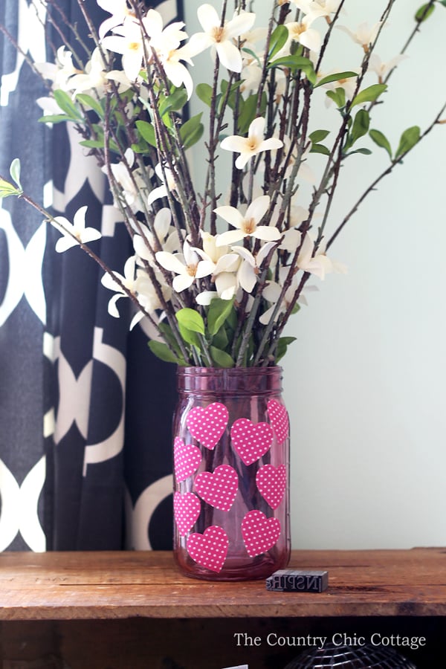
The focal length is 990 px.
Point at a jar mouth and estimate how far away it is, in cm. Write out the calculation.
Location: (230, 379)
Edges: (177, 379), (281, 380)
Span in the image = sqrt((281 - 177)**2 + (380 - 379)**2) = 104 px
Physical span ~ 8.7 cm
Depth = focal length * physical span / span in the image = 990 * 8.7 / 104 = 82.8 cm
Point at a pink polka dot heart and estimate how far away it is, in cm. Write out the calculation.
Location: (208, 424)
Edges: (200, 443), (216, 402)
Span in the image = sqrt((216 - 200)**2 + (443 - 402)**2) = 44 px
Physical span ~ 3.6 cm
Depth = focal length * physical span / span in the image = 990 * 3.6 / 44 = 81.0 cm
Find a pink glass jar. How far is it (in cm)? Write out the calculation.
Location: (231, 473)
Edges: (230, 369), (231, 579)
Span in the image = sqrt((231 - 230)**2 + (579 - 369)**2) = 210 px
Physical span ~ 17.4 cm
Depth = focal length * physical span / span in the image = 990 * 17.4 / 210 = 82.0 cm
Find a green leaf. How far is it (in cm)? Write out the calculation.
Location: (296, 65)
Edges: (273, 60), (314, 71)
Span in the image = sqrt((314 - 273)**2 + (71 - 60)**2) = 42 px
Physical span ~ 3.4 cm
Depth = focal length * physical span / span in the image = 990 * 3.4 / 42 = 80.1 cm
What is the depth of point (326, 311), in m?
1.029
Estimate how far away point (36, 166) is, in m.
0.976
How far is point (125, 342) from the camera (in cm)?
96.4
